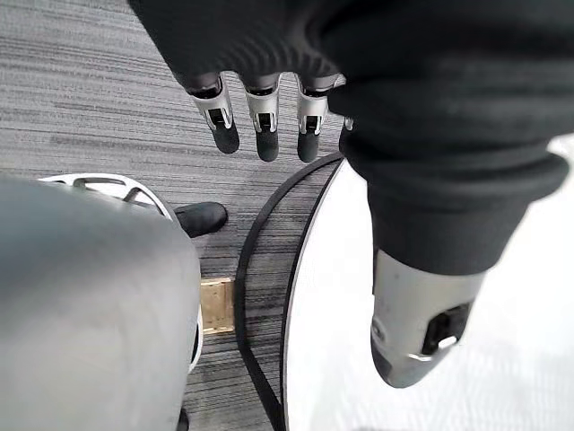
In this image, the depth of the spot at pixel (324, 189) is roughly 11.3 inches.
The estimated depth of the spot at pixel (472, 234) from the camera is 2.4 inches.
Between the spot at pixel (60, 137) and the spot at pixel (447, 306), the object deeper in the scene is the spot at pixel (60, 137).
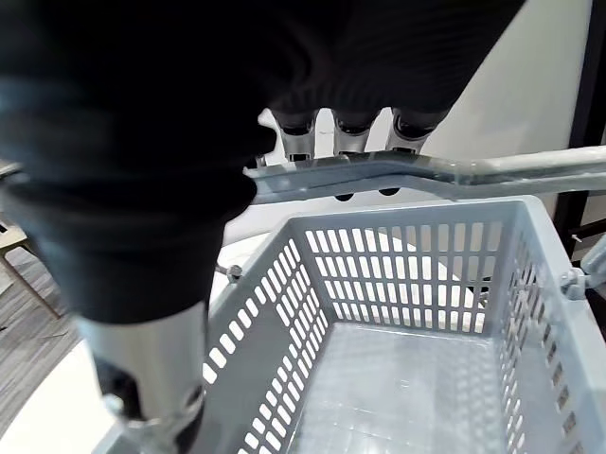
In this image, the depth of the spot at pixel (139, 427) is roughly 3.3 inches.
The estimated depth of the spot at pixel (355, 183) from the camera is 4.5 inches.
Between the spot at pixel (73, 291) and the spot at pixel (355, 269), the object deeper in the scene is the spot at pixel (355, 269).
